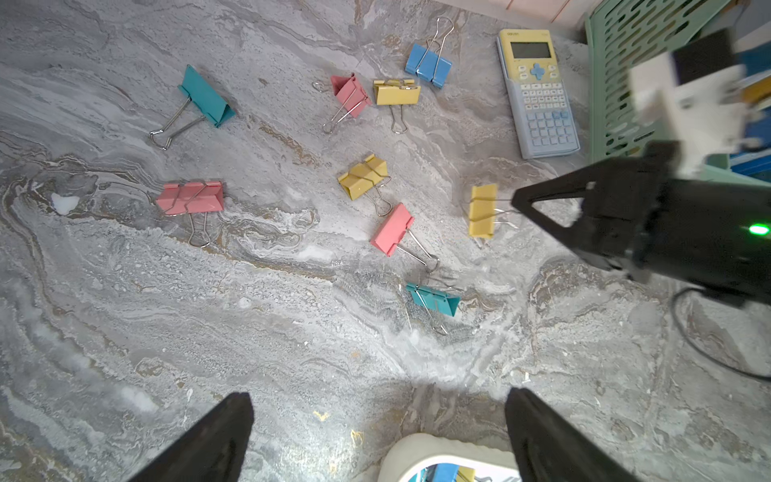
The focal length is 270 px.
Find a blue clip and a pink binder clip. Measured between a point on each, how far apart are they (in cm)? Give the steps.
Blue clip: at (435, 300), depth ≈ 26.2 cm
Pink binder clip: at (392, 231), depth ≈ 28.7 cm
Offset across the image ≈ 7.5 cm
Depth offset = 28.7 - 26.2 = 2.5 cm
Total distance = √(offset across the image² + depth offset²) = √(7.5² + 2.5²) = 7.9 cm
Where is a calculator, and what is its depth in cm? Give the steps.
Location: (544, 124)
Edges: (523, 29), (552, 156)
Size in pixels = √((552 - 523)² + (156 - 29)²) = 130 px
Actual size ≈ 16.1 cm
Depth = focal length × actual size / size in pixels = 270 × 16.1 / 130 = 33.4 cm
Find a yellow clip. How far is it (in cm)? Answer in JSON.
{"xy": [483, 213], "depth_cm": 29.8}
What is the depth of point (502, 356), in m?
0.308
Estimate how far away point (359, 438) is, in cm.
26.8
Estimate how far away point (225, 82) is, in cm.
28.7
